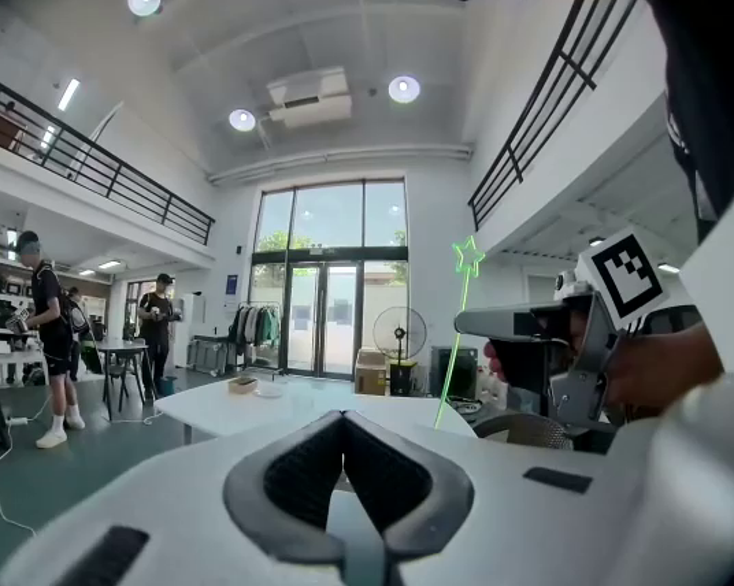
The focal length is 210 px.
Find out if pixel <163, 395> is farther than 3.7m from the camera no
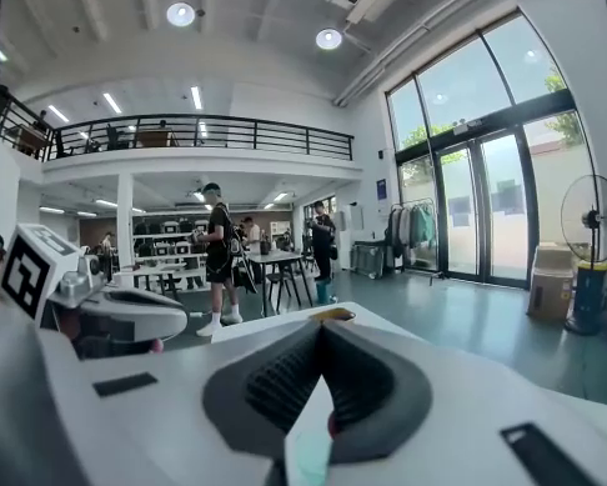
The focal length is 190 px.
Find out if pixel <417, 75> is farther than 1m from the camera yes
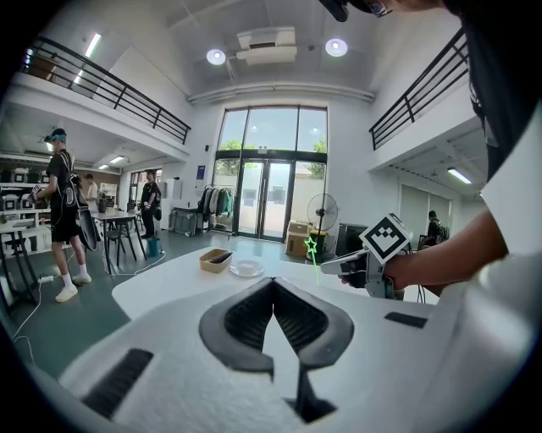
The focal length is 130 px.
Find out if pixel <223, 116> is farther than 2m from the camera yes
